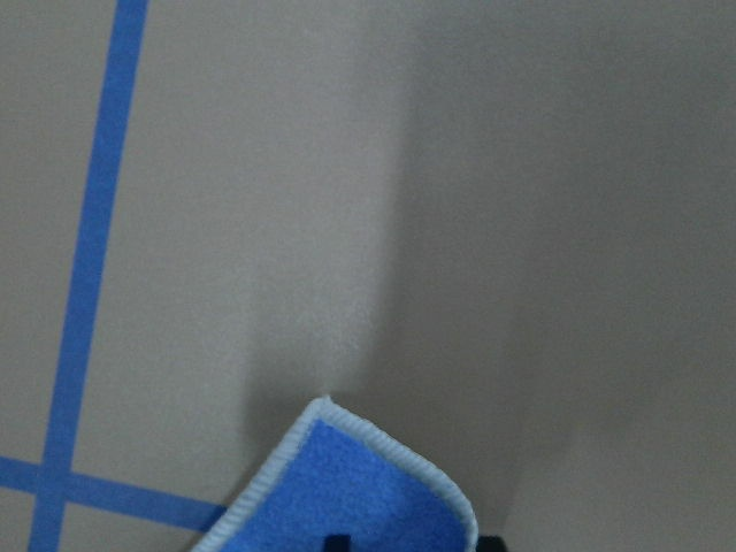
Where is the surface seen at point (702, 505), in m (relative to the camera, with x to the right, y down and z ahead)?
(0.106, 0.074, 0.168)

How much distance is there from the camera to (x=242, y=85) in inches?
6.66

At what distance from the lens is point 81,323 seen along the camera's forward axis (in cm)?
17.5

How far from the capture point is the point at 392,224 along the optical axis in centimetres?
16.9

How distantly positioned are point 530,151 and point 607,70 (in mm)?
34

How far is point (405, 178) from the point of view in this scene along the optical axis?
168 millimetres

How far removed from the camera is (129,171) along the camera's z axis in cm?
17.2

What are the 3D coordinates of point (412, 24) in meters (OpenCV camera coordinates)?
(0.013, -0.078, 0.166)

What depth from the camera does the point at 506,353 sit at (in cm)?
16.9

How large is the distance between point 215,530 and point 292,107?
0.430ft

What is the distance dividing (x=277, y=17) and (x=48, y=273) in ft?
0.365

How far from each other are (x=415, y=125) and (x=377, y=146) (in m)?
0.014

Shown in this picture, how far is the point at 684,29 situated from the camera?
162 mm

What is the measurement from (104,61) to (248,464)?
13.9cm

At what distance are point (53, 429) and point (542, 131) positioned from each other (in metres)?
0.186

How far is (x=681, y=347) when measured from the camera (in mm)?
167

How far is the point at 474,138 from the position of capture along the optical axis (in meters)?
0.167

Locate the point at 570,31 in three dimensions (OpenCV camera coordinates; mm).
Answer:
(62, -75, 164)
